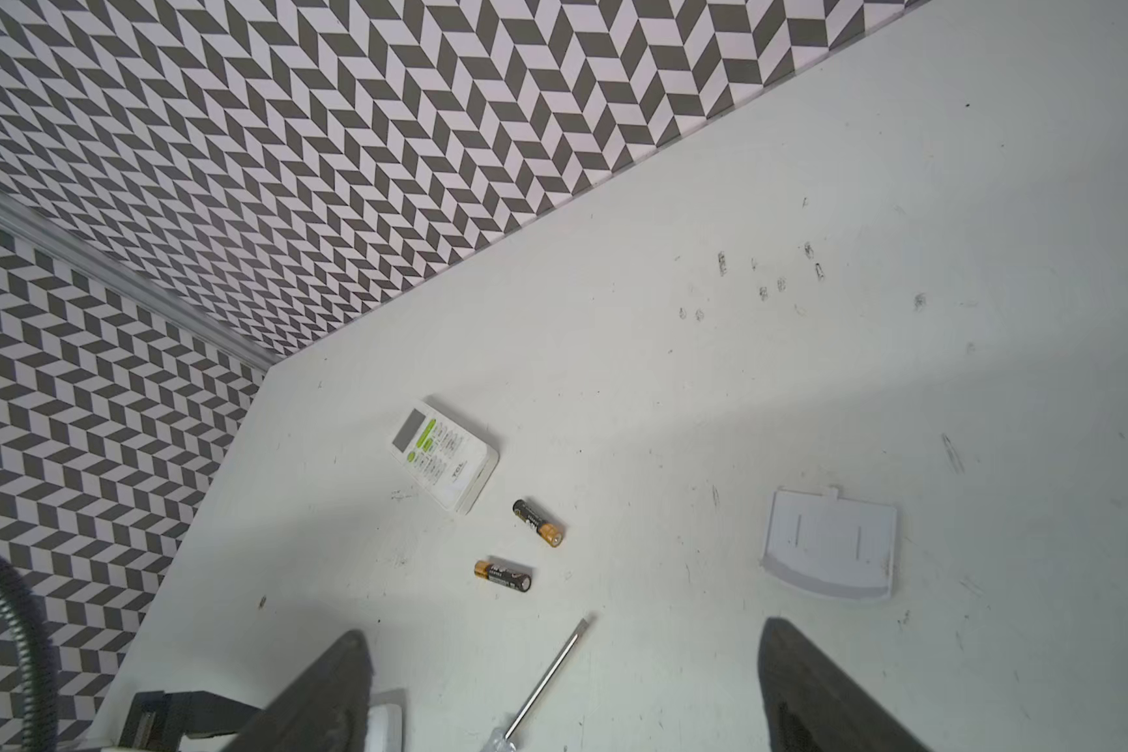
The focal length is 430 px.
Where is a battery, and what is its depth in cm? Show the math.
Pixel: (525, 511)
Edges: (514, 502), (560, 542)
Size in the image = sqrt((560 - 514)**2 + (542 - 502)**2) = 61 px
Physical size ~ 4.1 cm
Depth = focal length * physical size / size in the image = 430 * 4.1 / 61 = 28.9 cm
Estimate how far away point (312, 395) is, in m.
0.62
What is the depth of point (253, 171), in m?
0.53
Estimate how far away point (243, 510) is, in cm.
57.4
